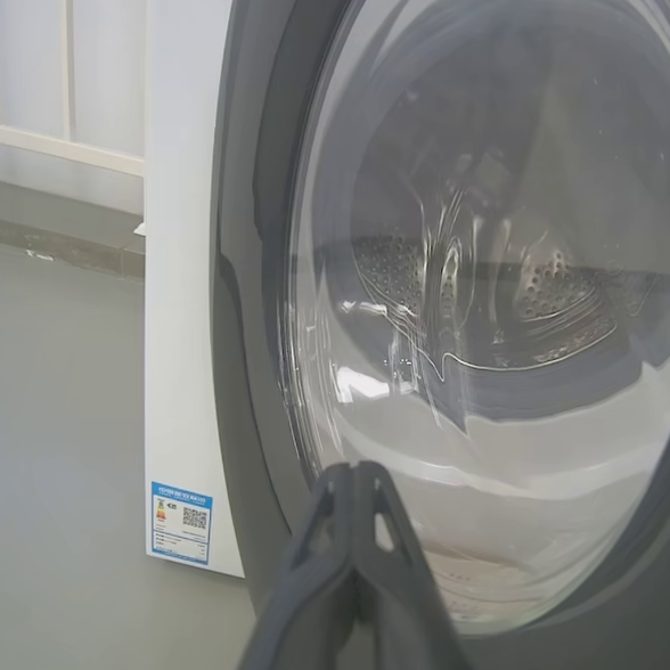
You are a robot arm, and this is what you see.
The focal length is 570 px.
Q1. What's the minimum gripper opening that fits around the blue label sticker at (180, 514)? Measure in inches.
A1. About 2.5 inches.

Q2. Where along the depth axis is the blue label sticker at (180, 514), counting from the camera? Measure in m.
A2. About 0.576 metres.

